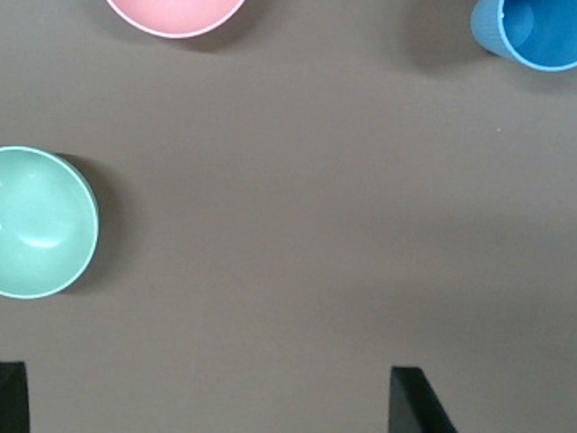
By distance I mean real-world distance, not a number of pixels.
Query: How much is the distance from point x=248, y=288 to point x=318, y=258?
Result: Roughly 7.3 cm.
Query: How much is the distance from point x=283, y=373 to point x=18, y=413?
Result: Roughly 48.6 cm.
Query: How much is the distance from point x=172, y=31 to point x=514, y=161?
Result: Roughly 32.9 cm.
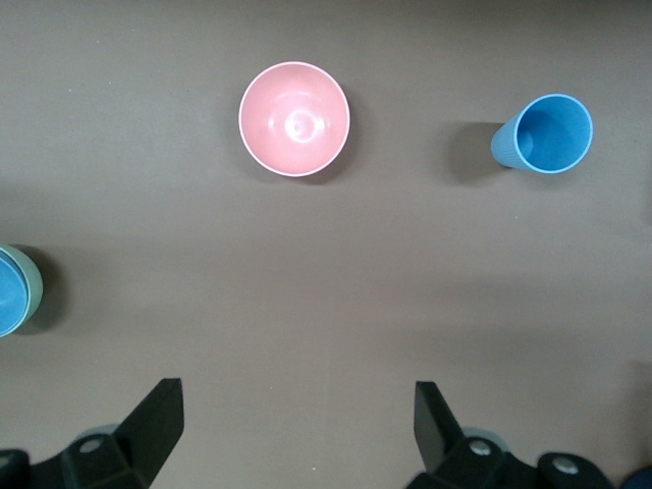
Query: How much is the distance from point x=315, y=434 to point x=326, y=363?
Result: Roughly 11.6 cm.
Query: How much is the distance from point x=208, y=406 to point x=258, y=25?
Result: Roughly 54.5 cm.
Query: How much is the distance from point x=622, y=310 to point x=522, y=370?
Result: Roughly 16.2 cm.
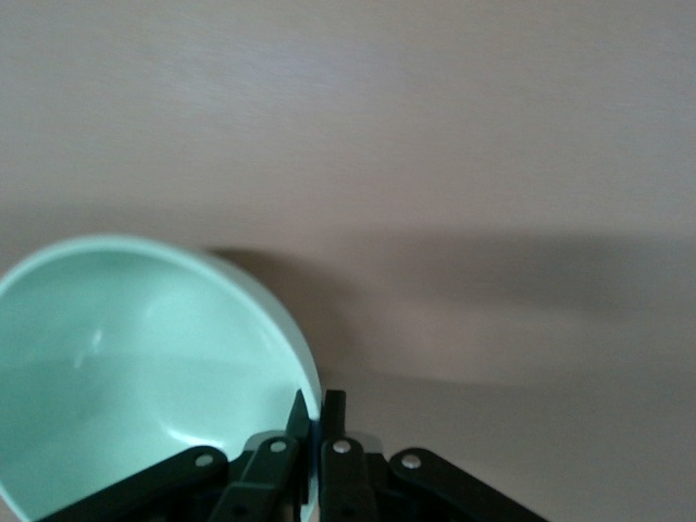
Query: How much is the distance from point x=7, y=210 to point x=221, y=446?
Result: Roughly 14.6 cm.
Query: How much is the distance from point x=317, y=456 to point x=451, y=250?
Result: Roughly 9.3 cm.
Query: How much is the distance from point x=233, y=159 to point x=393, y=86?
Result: Roughly 7.1 cm.
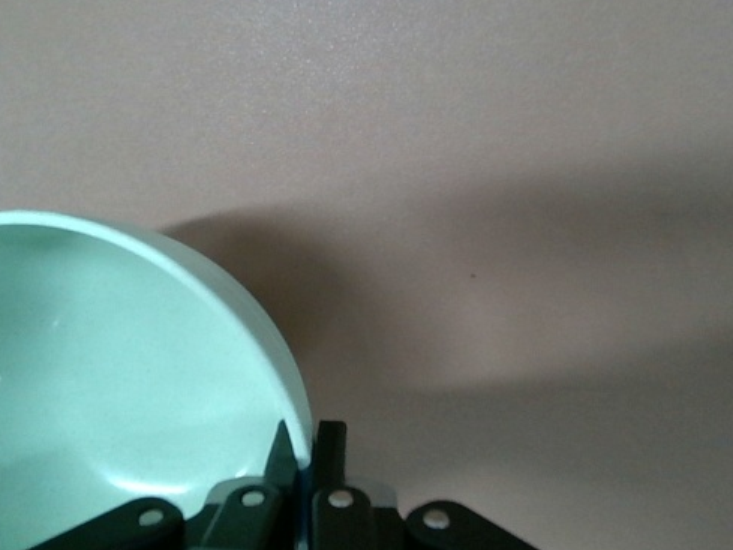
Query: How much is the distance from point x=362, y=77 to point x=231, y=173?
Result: Roughly 5.4 cm.
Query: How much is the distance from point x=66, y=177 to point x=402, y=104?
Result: Roughly 12.5 cm.
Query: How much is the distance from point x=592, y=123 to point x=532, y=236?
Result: Roughly 3.7 cm.
